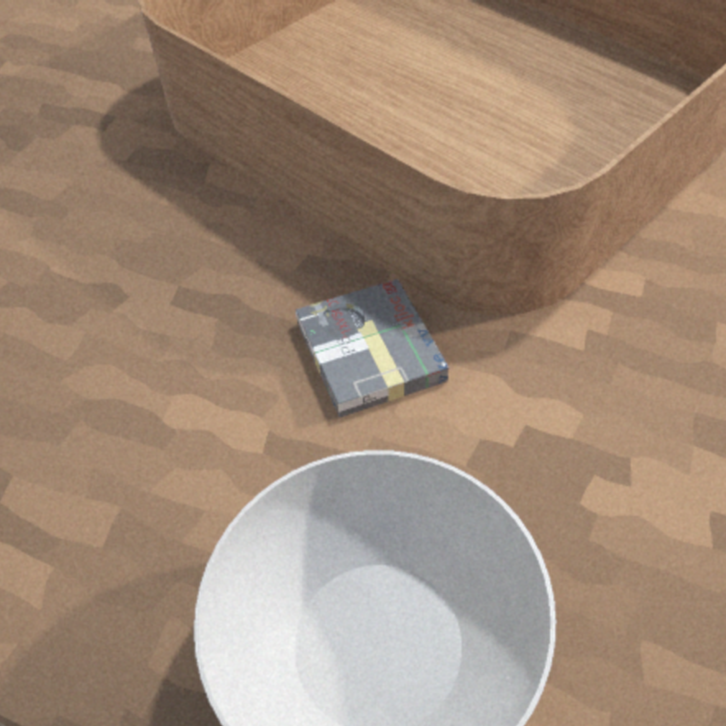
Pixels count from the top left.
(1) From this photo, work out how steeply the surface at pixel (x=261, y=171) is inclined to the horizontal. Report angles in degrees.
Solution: 90 deg.
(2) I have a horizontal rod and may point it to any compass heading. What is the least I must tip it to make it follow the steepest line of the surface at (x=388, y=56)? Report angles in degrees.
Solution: 0 deg.
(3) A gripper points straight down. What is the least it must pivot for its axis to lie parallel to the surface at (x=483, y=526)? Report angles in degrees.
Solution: 25 deg.
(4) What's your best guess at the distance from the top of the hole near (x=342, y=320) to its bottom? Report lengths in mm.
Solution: 3 millimeters.
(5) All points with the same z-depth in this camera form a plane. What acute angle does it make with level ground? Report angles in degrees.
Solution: 39 deg.
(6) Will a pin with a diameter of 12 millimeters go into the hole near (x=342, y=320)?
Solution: Yes.
